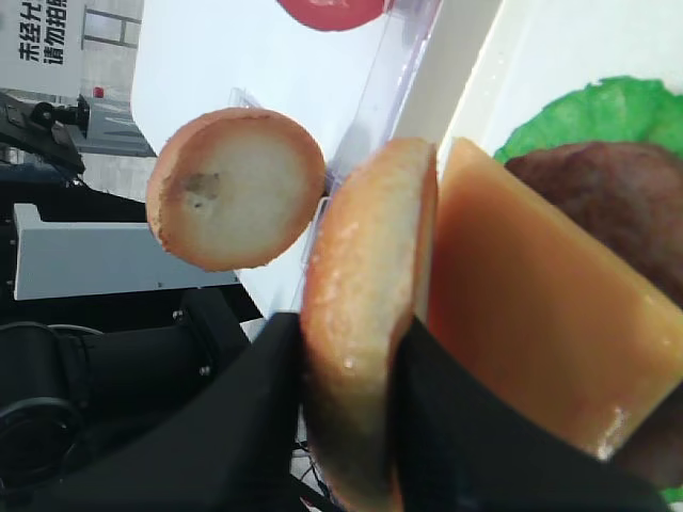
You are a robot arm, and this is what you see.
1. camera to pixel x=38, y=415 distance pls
Approx. 33.6 centimetres
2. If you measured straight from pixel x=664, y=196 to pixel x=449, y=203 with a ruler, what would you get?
Approx. 5.3 centimetres
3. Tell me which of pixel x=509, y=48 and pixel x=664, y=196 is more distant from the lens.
Pixel x=509, y=48
